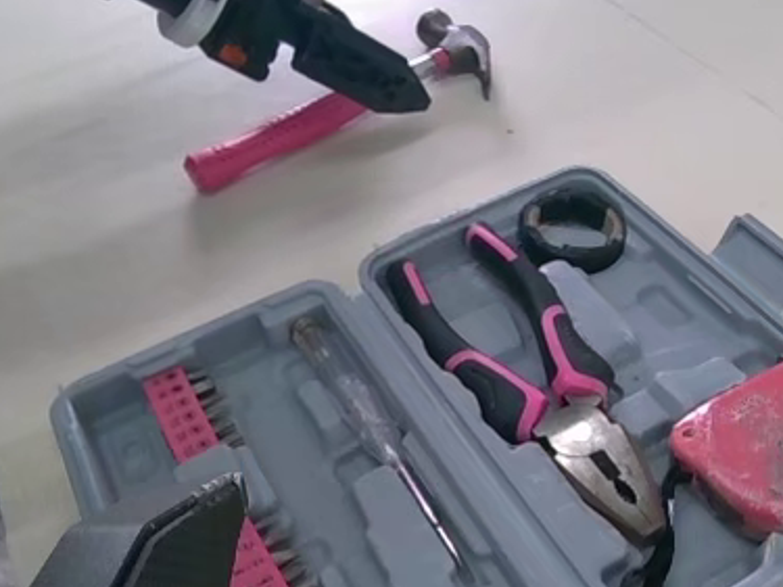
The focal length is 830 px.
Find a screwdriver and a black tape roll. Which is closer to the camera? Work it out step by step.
Screwdriver: pixel (378, 431), depth ≈ 29.3 cm
Black tape roll: pixel (573, 226), depth ≈ 35.8 cm
Comparison: 29.3 < 35.8
Closer: screwdriver
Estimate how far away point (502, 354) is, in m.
0.317
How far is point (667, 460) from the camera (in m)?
0.285
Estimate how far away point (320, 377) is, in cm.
31.5
